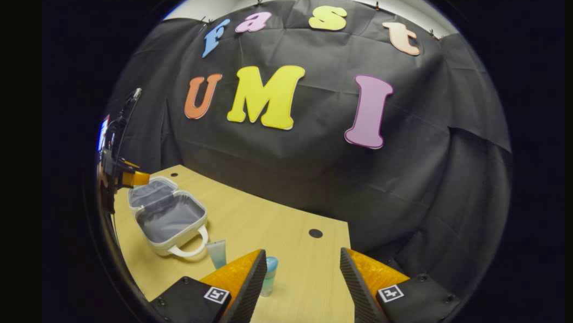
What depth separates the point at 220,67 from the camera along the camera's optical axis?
0.829 metres

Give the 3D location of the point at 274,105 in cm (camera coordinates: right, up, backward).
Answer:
(-5.1, 26.9, -72.4)

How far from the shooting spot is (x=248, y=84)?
0.756 meters

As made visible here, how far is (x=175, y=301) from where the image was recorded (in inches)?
1.79

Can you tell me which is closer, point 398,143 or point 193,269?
point 193,269

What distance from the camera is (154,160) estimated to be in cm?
96.4

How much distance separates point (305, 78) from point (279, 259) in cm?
76.6

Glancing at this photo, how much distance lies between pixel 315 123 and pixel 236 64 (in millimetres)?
565

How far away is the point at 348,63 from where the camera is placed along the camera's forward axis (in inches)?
24.47

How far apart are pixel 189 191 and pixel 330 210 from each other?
2.238 feet

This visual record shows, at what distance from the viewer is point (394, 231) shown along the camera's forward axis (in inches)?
28.84

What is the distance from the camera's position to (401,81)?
0.578m

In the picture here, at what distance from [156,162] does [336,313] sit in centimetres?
129.6

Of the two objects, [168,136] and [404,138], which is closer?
[404,138]

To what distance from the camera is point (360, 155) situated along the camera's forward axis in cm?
68.6

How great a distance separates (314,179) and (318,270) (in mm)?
419

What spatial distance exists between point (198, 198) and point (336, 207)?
62.7 centimetres

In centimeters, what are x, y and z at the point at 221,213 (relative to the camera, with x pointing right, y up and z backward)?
(-26.3, -22.4, -65.4)

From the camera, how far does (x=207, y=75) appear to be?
2.826 ft

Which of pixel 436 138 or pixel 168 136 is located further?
pixel 168 136

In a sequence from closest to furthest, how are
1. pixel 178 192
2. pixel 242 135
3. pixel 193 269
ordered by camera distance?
pixel 193 269
pixel 178 192
pixel 242 135

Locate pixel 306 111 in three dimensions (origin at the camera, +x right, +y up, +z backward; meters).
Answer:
(0.076, 0.231, -0.688)

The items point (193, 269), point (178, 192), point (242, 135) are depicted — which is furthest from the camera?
point (242, 135)
